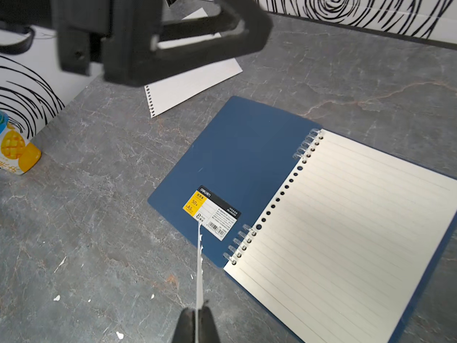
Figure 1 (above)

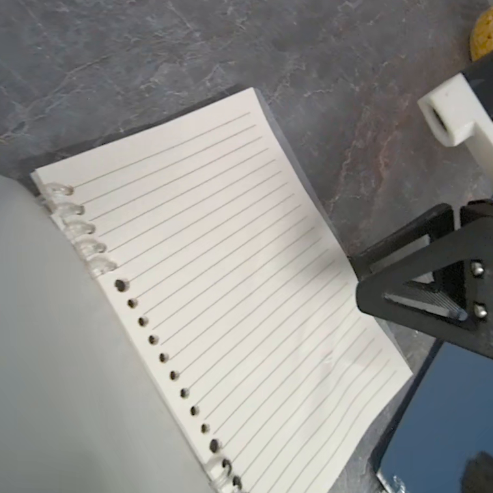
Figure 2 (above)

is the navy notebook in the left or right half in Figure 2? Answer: Right
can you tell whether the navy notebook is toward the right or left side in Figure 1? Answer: Right
